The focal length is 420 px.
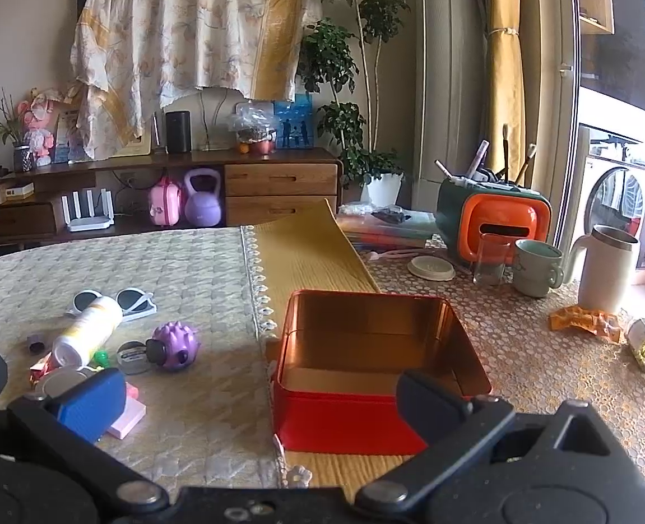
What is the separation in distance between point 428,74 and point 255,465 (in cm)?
185.2

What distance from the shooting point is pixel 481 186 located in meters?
0.677

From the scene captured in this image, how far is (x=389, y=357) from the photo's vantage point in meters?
0.466

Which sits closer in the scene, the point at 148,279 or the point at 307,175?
the point at 148,279

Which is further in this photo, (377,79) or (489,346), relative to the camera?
(377,79)

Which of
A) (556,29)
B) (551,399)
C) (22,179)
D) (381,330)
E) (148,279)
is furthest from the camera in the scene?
(22,179)

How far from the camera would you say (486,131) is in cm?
163.7

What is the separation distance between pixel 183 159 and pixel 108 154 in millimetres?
427

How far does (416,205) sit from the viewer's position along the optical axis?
6.608 ft

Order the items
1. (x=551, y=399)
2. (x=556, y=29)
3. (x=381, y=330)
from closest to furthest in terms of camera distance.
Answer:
(x=551, y=399) → (x=381, y=330) → (x=556, y=29)

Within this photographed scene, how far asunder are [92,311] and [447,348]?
0.411 metres

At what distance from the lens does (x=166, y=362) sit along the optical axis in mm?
394

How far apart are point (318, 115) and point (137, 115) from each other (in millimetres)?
896

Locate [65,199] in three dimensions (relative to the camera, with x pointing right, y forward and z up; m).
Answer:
(-1.251, 1.758, 0.323)

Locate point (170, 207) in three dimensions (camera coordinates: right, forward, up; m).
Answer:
(-0.685, 1.793, 0.254)

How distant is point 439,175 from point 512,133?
1.368ft

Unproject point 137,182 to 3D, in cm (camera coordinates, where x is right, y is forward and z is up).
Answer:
(-96.1, 201.7, 42.5)

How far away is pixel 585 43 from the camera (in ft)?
4.648

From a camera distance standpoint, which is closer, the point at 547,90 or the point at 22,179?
the point at 547,90

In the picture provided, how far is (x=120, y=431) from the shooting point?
1.015ft

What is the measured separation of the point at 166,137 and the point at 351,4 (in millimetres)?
1124

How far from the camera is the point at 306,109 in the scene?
6.627ft

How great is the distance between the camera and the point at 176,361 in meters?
0.394
